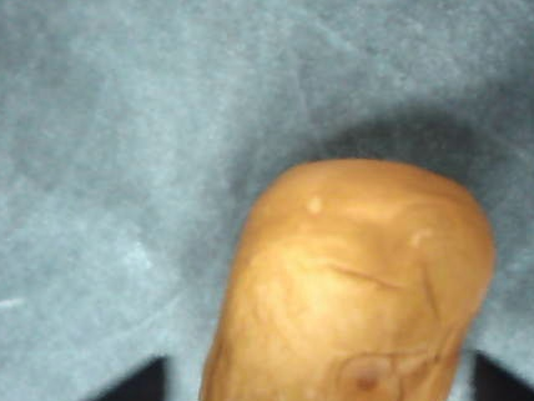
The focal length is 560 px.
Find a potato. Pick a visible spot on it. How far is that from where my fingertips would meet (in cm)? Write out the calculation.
Where the fingertips would meet: pixel (321, 372), depth: about 12.3 cm
Potato: pixel (361, 275), depth: about 8.8 cm
Ahead = object depth - fingertip depth = 8.8 - 12.3 = -3.5 cm
Right of the fingertips: about 0.6 cm
Down from the fingertips: about -2.4 cm
Distance = sqrt(ahead^2 + right^2 + down^2) = sqrt((-3.5)^2 + 0.6^2 + (-2.4)^2) = 4.3 cm
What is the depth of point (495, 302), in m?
0.135
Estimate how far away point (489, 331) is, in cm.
13.8
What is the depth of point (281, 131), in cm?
12.9
